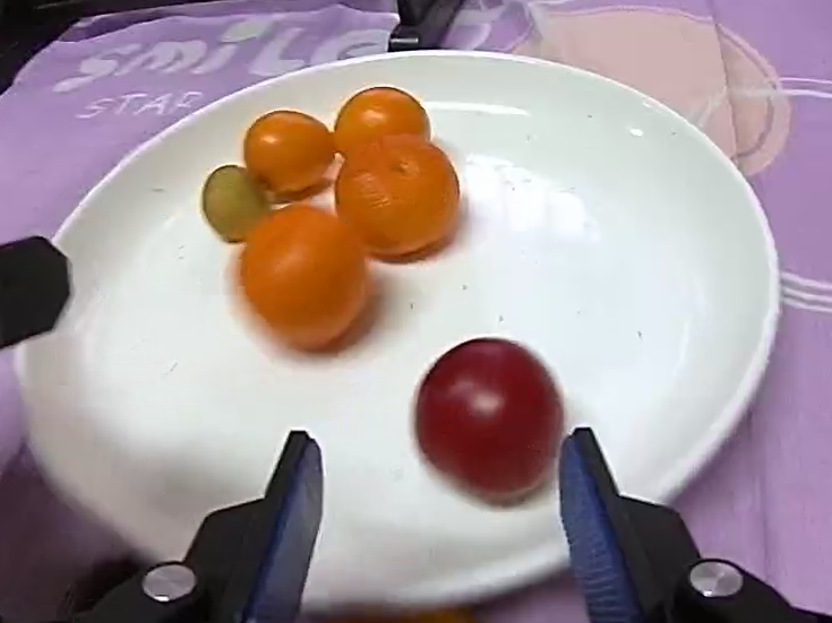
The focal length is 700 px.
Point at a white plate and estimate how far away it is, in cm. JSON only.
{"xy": [615, 242], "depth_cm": 24.8}
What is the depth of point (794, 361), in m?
0.204
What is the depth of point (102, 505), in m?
0.159
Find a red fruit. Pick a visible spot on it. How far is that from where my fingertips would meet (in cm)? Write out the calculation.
Where the fingertips would meet: at (451, 467), depth ≈ 12.9 cm
Red fruit: at (489, 405), depth ≈ 16.2 cm
Forward = object depth - fingertip depth = 16.2 - 12.9 = 3.3 cm
Right of the fingertips ≈ 0.9 cm
Down from the fingertips ≈ -0.6 cm
Distance = sqrt(forward^2 + right^2 + down^2) = sqrt(3.3^2 + 0.9^2 + (-0.6)^2) = 3.5 cm
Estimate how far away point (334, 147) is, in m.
0.285
